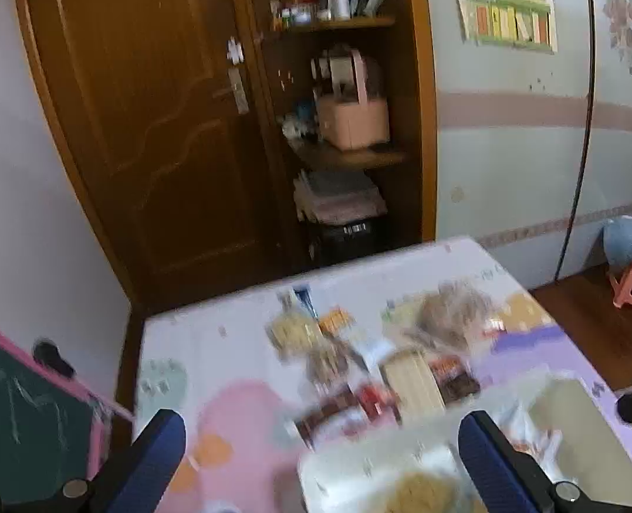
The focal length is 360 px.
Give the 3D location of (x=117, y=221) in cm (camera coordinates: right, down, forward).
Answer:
(-89.6, -18.7, 146.3)

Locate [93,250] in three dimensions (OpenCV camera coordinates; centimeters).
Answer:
(-98.3, -6.5, 139.1)

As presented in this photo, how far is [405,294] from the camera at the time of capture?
1.927 feet

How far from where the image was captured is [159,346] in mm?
570

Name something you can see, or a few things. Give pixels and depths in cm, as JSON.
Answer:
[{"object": "tray", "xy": [320, 469], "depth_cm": 30.4}, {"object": "counter", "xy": [214, 341], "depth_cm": 56.0}]

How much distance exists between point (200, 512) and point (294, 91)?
142.0cm

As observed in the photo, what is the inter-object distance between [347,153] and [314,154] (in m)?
0.106

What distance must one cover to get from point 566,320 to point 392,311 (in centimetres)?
122.4

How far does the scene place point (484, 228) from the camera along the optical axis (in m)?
1.179

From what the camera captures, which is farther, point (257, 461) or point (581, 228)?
point (581, 228)

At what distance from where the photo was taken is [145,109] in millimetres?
1258

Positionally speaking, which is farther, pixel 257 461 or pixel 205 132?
pixel 205 132

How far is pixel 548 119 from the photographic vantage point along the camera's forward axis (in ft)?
3.256

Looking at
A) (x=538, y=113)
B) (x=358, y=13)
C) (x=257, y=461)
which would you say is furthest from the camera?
(x=538, y=113)

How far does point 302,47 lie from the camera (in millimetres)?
1262

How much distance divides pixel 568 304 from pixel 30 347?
2.085m

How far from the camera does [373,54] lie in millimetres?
990

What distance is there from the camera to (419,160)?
3.206 feet
